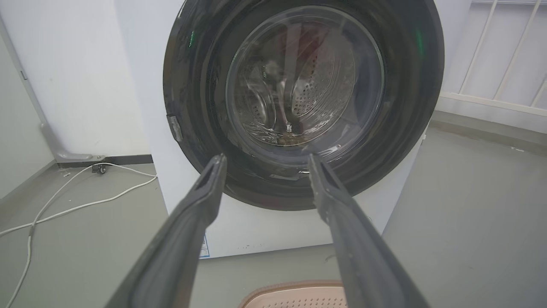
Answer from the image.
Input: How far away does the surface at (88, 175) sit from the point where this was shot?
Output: 102.9 cm
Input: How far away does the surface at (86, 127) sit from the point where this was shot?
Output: 98.1 cm
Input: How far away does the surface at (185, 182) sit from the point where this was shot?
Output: 46.4 cm
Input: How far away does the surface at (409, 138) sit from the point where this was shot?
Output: 44.1 cm
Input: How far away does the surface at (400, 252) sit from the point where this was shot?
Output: 64.9 cm
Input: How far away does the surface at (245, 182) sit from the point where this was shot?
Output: 45.6 cm
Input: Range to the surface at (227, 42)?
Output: 34.1 cm
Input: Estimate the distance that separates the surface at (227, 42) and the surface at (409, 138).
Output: 40.7 cm
